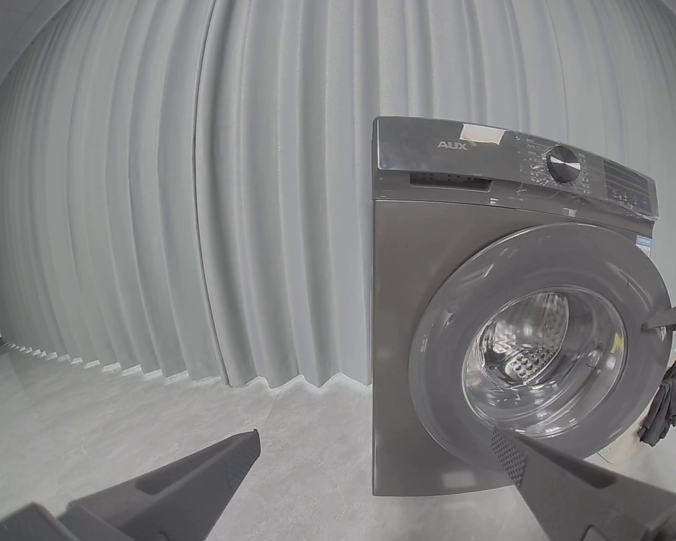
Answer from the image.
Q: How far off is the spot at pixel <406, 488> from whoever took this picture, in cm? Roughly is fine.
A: Roughly 46 centimeters.
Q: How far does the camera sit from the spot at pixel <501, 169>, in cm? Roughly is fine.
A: Roughly 30 centimeters.
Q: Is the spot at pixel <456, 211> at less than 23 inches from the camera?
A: Yes.
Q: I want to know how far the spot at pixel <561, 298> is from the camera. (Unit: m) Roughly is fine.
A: Roughly 0.35 meters.
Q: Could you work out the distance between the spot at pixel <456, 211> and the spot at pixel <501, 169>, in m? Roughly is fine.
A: Roughly 0.09 meters.
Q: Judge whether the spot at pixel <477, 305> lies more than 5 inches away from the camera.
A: Yes.
